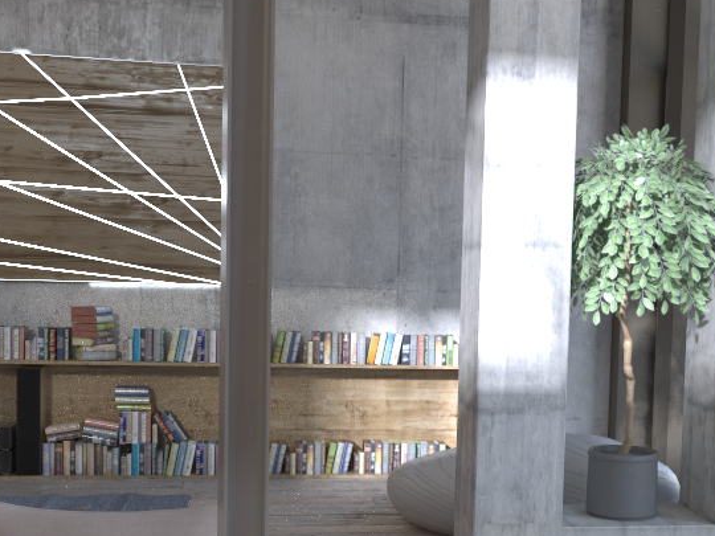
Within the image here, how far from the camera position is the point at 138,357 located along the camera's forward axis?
8.00 metres

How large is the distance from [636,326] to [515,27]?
12.9ft

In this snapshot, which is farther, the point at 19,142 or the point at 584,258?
the point at 19,142

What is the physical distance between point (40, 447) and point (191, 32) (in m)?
3.01

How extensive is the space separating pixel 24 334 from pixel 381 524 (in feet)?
9.43

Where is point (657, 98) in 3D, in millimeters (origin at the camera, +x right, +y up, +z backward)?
(2191, 1239, -8404)

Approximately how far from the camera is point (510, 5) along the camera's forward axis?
5041 millimetres

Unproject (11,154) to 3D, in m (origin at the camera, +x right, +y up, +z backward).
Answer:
(-2.29, 0.75, -8.11)

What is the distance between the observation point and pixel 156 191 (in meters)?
8.26

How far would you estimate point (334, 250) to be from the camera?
840cm

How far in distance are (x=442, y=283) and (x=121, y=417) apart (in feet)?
7.98

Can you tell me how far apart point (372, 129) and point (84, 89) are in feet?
6.47

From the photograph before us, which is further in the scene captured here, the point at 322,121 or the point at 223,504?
the point at 322,121

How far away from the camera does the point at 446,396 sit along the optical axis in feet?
27.8

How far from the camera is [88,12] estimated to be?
824 cm

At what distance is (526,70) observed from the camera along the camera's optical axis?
16.6 ft

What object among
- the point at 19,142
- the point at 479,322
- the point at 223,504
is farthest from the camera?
the point at 19,142

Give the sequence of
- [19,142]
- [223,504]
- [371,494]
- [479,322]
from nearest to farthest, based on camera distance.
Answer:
[223,504]
[479,322]
[371,494]
[19,142]

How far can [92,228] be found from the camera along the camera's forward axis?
26.9 ft

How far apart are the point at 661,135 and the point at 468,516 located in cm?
196

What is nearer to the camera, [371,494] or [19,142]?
[371,494]

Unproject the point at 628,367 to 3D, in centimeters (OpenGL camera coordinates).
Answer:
(126, -46, -531)

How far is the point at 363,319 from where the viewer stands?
8421mm
